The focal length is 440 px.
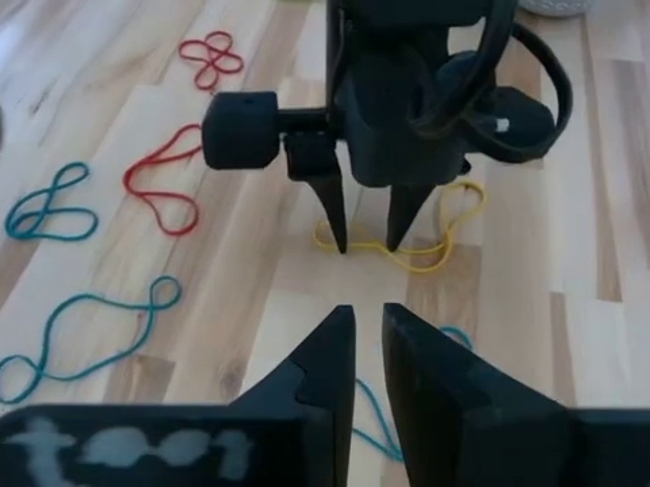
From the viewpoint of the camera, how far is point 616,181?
12.50 inches

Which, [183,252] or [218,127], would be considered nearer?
[218,127]

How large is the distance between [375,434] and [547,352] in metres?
0.114

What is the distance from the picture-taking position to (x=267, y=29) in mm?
431

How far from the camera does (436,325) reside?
271 millimetres

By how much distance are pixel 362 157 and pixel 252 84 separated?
237 millimetres

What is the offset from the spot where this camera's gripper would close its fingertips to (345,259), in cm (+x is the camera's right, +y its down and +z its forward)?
(0.2, -1.0, 18.9)

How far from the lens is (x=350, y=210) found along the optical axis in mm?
318

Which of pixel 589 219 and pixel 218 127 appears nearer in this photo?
pixel 218 127

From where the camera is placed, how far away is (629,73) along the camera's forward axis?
0.374 metres

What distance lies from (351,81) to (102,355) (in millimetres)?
221

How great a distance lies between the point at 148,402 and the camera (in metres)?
0.258

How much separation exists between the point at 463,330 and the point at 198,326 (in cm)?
16.7

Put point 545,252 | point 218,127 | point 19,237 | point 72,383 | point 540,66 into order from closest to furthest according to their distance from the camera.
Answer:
point 218,127
point 72,383
point 545,252
point 19,237
point 540,66

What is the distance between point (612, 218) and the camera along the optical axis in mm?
302

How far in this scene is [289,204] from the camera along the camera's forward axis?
0.324 metres

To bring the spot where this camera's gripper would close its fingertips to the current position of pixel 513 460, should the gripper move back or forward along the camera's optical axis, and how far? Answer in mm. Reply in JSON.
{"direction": "back", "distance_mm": 63}

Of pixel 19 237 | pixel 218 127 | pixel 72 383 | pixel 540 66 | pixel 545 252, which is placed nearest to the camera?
pixel 218 127

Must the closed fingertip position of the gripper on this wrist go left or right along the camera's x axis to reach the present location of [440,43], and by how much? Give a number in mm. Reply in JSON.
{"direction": "right", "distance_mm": 39}

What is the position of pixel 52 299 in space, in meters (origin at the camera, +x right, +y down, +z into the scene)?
(-0.184, 0.038, 0.295)

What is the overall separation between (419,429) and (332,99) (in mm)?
186

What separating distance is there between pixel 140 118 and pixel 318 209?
0.184 m

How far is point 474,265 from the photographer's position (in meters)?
0.290

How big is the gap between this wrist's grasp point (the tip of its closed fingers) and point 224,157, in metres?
0.148

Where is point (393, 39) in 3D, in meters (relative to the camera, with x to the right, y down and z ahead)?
(0.031, -0.091, 0.195)

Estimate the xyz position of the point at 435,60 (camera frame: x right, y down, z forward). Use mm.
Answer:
(49, -81, 194)
